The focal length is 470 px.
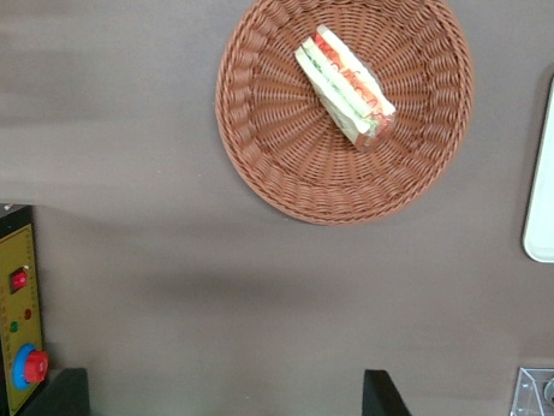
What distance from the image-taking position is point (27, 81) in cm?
57.5

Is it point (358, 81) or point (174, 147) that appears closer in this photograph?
point (358, 81)

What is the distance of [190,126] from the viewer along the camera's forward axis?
59.3 cm

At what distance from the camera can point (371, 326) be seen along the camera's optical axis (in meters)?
0.659

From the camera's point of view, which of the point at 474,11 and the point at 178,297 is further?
the point at 178,297

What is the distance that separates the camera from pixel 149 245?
62.5 cm

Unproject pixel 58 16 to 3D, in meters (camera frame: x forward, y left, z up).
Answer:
(0.561, 0.264, 0.231)

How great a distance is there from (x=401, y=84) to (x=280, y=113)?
152 mm

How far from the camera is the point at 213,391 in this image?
2.210ft

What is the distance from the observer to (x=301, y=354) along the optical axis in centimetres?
66.5

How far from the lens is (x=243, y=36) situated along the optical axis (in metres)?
0.529

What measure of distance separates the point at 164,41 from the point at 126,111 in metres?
0.097

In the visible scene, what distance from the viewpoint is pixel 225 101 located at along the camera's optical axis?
0.542m

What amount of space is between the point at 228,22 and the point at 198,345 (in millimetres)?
433

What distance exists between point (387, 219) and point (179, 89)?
317 mm

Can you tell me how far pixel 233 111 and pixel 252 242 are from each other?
177 millimetres

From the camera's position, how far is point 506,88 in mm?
595

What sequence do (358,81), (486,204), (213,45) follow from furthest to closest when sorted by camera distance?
(486,204) > (213,45) > (358,81)

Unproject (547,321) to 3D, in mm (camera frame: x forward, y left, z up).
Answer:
(665, -385, -162)

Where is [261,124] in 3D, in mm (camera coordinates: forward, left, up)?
(583, 20, 103)

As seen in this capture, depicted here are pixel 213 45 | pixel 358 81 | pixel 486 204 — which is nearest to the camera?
pixel 358 81

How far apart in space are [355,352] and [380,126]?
0.344 m
